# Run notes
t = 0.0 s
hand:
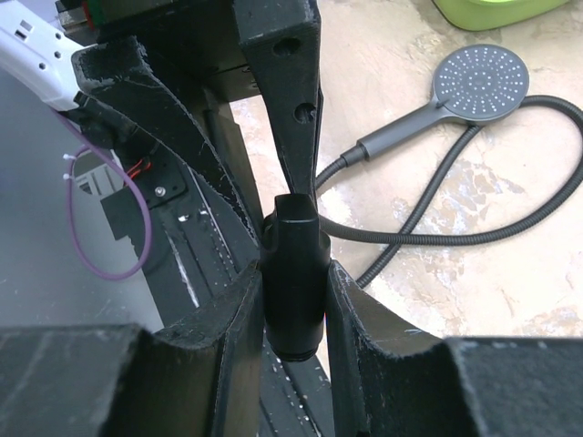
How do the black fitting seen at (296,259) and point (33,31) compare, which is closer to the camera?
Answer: The black fitting seen at (296,259).
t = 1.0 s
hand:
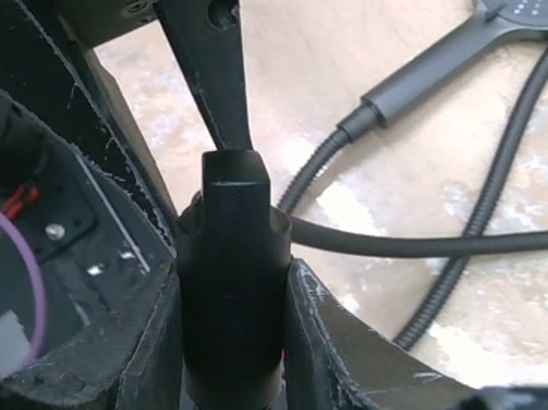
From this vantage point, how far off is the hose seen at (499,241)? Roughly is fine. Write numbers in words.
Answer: Forty-two centimetres.
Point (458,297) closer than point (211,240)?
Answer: No.
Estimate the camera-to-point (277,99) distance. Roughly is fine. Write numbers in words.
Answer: Fifty-one centimetres.
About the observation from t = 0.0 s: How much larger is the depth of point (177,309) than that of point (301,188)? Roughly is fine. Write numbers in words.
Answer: Twenty-nine centimetres.
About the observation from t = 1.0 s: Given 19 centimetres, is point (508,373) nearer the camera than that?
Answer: No.
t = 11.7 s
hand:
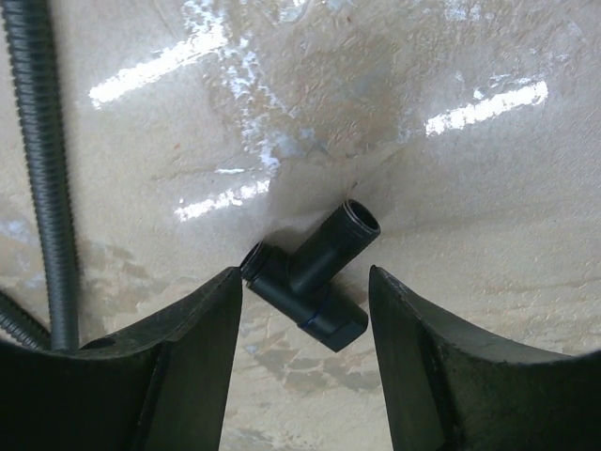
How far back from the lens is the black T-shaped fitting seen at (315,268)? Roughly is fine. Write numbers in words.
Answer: Sixteen centimetres.
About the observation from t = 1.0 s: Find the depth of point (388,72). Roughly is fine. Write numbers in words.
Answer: Fifty centimetres.
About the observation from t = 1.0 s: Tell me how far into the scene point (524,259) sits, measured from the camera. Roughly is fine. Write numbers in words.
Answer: Forty-two centimetres.
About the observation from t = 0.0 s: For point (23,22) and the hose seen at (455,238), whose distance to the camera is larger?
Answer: The hose seen at (455,238).
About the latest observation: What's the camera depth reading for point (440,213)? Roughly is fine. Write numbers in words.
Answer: Sixteen centimetres.
